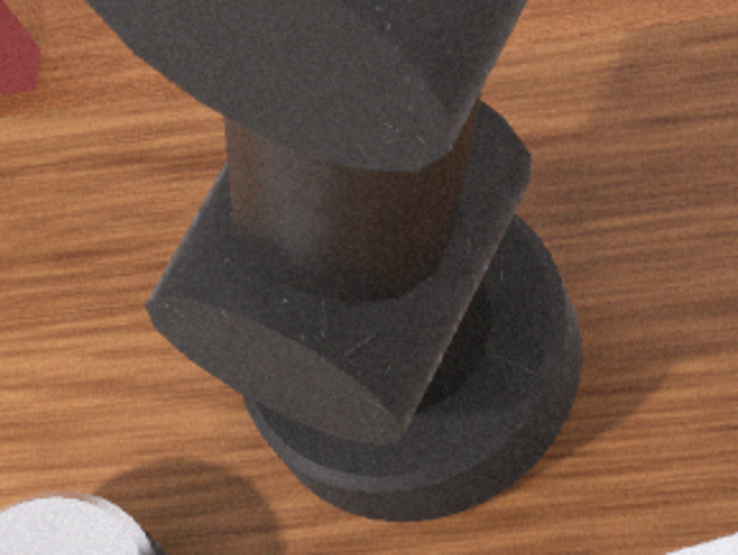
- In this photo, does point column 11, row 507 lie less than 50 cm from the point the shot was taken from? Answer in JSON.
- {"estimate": false}
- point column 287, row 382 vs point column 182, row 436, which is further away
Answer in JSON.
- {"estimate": "point column 182, row 436"}
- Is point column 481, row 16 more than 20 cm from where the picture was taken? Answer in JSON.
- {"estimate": true}
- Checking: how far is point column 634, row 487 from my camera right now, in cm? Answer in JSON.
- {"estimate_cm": 70.3}
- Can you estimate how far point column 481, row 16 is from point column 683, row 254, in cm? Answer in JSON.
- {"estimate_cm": 33.4}
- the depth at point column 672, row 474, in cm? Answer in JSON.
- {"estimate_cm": 70.1}
